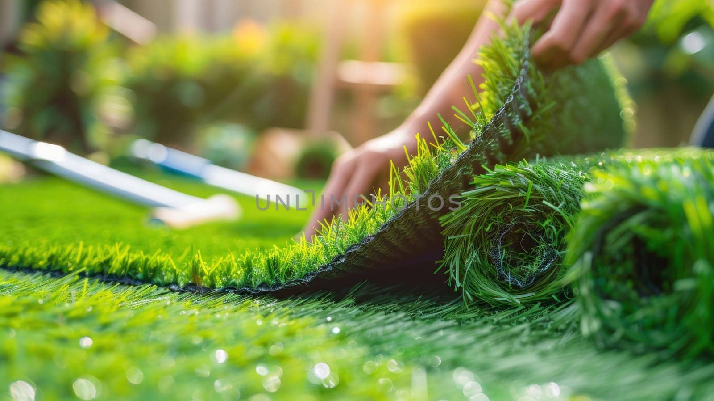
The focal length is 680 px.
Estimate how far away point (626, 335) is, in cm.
43.5
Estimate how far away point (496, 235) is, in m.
0.55
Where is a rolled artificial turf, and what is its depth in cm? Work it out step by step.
Position in the image: (513, 231)
Endpoints: (465, 299), (567, 159)
Apparent size = sqrt((567 - 465)**2 + (299 - 159)**2) = 173 px
Real size ~ 14.0 cm
Depth = focal length * real size / apparent size = 680 * 14.0 / 173 = 55.0 cm
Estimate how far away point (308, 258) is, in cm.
58.3
